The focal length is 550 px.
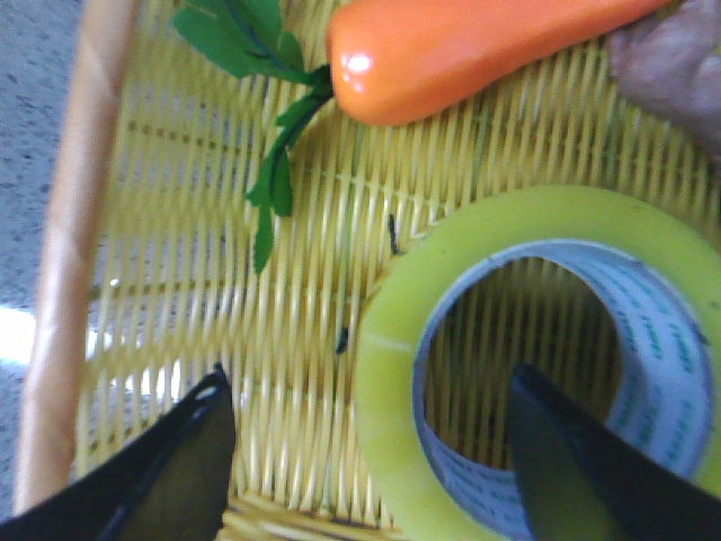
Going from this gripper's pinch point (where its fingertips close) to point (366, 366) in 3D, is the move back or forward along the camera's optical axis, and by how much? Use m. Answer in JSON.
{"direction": "forward", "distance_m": 0.032}

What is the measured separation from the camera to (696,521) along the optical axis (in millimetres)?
64

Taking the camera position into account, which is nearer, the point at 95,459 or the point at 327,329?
the point at 95,459

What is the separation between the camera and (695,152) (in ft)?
0.668

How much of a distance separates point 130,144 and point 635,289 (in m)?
0.153

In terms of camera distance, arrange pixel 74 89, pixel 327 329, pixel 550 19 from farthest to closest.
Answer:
pixel 327 329 → pixel 550 19 → pixel 74 89

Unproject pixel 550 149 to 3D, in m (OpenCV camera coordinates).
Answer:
(0.069, -0.041, 0.206)

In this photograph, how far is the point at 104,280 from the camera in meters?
0.153

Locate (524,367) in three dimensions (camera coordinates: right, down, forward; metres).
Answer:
(0.032, 0.022, 0.112)

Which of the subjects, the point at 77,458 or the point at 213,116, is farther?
the point at 213,116

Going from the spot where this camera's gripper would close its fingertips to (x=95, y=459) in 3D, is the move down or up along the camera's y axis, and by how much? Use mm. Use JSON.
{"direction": "down", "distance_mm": 24}

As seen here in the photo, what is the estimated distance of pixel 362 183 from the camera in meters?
0.205

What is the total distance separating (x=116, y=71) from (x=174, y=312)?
7.2cm

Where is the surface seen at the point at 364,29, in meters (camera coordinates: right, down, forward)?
(0.000, -0.069, 0.168)

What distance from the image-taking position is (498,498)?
17.0 centimetres

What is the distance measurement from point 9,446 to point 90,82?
5.70 inches

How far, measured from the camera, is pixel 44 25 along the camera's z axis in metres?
0.215

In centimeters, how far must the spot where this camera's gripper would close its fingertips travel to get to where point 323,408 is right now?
8.7

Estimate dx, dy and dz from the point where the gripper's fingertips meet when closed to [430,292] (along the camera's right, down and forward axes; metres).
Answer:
(0.017, -0.023, 0.034)

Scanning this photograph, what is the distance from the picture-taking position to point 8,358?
0.209 metres

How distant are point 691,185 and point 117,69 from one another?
196 millimetres

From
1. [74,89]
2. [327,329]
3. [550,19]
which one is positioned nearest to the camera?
[74,89]

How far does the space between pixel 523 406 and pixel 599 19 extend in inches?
5.39

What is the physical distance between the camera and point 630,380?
0.193m

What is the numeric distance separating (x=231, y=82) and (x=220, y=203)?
40 millimetres

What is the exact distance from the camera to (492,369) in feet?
0.666
